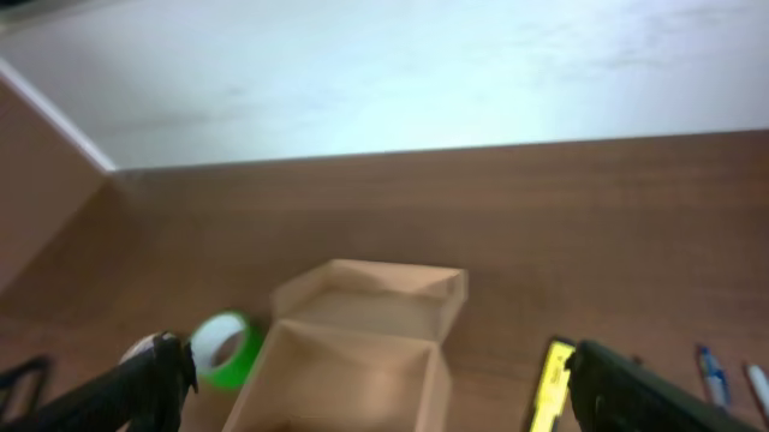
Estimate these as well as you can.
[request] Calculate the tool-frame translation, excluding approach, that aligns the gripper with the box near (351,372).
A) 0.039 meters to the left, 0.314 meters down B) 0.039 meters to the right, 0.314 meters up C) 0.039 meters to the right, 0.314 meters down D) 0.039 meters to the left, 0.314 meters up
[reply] A)
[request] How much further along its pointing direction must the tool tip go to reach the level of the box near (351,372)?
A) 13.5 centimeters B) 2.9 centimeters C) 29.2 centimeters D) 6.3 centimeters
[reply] C)
